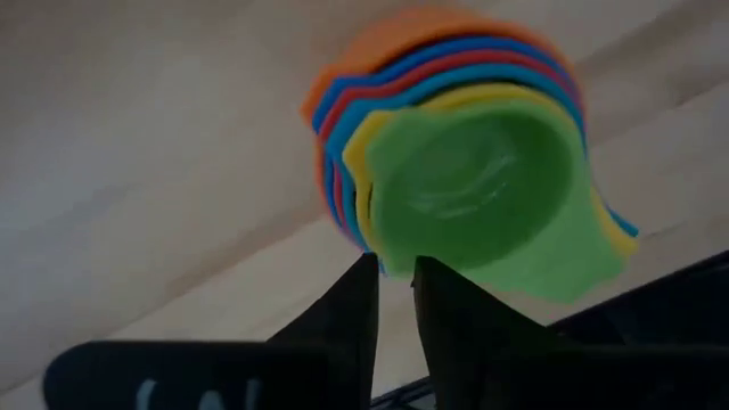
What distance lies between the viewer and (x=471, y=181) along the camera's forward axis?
127mm

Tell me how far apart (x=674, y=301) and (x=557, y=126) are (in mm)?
284

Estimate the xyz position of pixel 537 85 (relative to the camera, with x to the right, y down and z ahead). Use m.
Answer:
(0.045, -0.033, 0.098)

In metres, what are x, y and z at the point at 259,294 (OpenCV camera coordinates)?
(-0.064, 0.051, 0.218)

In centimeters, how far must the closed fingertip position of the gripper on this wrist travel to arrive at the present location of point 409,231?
1.8

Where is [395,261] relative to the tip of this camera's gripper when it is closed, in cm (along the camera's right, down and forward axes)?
(-0.1, -0.2, 1.0)

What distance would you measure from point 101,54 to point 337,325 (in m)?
0.131

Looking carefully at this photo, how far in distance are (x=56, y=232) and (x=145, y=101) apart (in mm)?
86

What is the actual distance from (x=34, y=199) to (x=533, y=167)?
0.202m

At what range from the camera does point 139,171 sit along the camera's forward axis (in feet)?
0.516

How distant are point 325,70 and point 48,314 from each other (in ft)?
0.677

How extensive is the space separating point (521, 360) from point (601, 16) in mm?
155

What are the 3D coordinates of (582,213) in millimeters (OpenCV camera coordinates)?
(70, 2, 119)

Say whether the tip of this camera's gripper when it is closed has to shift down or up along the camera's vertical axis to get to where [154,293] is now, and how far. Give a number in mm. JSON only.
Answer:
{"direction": "down", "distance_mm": 28}

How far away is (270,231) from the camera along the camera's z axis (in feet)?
0.621

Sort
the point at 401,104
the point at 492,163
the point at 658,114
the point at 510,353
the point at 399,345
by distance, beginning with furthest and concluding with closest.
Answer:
1. the point at 399,345
2. the point at 658,114
3. the point at 492,163
4. the point at 401,104
5. the point at 510,353

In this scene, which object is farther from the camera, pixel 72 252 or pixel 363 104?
pixel 72 252

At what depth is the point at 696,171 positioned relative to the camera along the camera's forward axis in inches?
8.20

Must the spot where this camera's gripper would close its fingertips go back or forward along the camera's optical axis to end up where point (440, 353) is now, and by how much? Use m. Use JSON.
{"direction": "back", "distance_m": 0.029}

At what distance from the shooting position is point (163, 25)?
125mm

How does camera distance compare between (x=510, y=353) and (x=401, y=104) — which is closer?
(x=510, y=353)

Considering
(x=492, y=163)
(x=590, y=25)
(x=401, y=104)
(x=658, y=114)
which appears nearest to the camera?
(x=401, y=104)

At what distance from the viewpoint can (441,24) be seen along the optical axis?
5.36 inches

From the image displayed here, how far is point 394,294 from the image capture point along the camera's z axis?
23.8cm

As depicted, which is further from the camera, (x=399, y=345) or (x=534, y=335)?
(x=399, y=345)

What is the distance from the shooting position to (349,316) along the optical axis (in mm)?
67

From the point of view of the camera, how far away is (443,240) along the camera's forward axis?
0.417 ft
